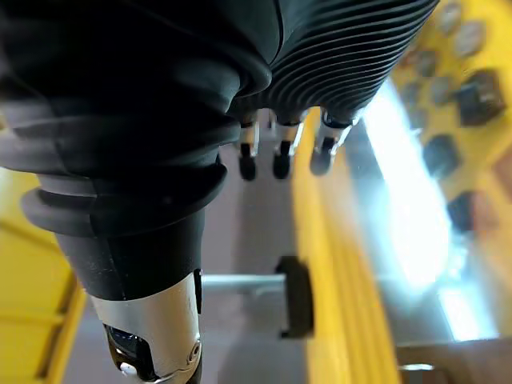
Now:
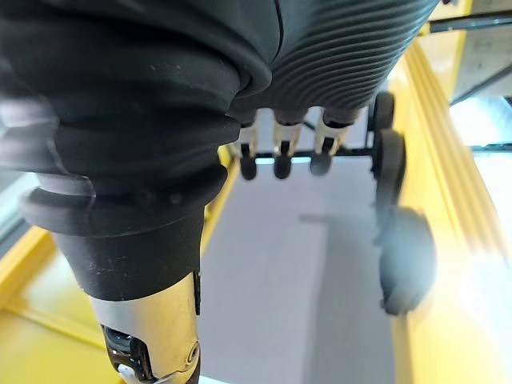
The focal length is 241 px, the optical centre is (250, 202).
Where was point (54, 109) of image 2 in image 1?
on the gripper
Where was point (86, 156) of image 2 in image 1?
on the gripper
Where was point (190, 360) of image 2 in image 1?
on the gripper
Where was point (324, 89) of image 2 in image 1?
on the gripper
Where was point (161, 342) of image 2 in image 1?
on the gripper
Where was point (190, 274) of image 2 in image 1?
on the gripper
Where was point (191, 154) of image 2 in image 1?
on the gripper
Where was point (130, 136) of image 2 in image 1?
on the gripper
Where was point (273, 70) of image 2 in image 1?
on the gripper
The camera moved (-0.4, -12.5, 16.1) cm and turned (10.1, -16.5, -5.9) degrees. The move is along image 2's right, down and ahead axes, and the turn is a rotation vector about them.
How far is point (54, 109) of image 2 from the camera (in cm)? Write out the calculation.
Same point in image 1: it moves with the camera, so can't triangulate
Estimated depth ≈ 4.2 cm
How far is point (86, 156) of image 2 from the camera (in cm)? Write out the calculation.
Same point in image 1: it moves with the camera, so can't triangulate
Estimated depth ≈ 4.2 cm
